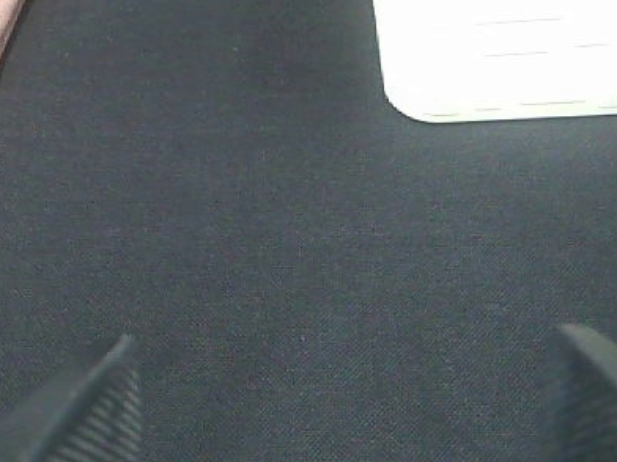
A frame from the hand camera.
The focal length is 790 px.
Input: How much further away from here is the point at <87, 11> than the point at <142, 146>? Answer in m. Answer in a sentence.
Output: Compared with the point at <142, 146>, the point at <87, 11> is farther from the lens by 0.080 m.
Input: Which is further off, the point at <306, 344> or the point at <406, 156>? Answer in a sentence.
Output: In terms of distance to the camera, between the point at <306, 344> and the point at <406, 156> the larger belongs to the point at <406, 156>.
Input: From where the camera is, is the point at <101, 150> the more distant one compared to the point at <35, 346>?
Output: yes
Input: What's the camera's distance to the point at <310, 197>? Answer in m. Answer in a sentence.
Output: The point at <310, 197> lies at roughly 0.471 m from the camera.
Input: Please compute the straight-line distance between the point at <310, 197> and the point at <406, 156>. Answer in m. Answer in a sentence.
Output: The distance separating the point at <310, 197> and the point at <406, 156> is roughly 0.067 m.
